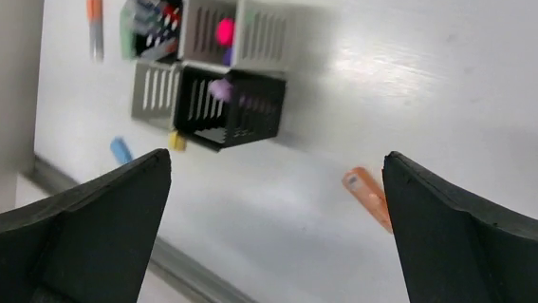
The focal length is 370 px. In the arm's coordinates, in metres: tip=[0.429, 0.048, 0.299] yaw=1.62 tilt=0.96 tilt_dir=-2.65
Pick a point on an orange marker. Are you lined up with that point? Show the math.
Orange marker: at (359, 181)
Going straight down, the gripper lands at: (426, 120)
Gap right in the image ≈ -0.070 m
Gap up in the image ≈ -0.071 m
Image right, in the arm's axes = (cos(yaw), sin(yaw)) = (cos(1.62), sin(1.62)) = (-0.049, 0.999)
Image up, in the arm's axes = (-sin(yaw), cos(yaw)) = (-0.999, -0.049)
Move = gap right × image right + gap up × image up = -0.070 × (-0.049, 0.999) + (-0.071) × (-0.999, -0.049) = (0.074, -0.066) m
Target = tip + move = (0.429, 0.048) + (0.074, -0.066) = (0.503, -0.018) m
Length of the move = √(0.074² + (-0.066)²) = 0.099 m
Lined up (within 0.02 m)? 0.099 ≥ 0.02, so no
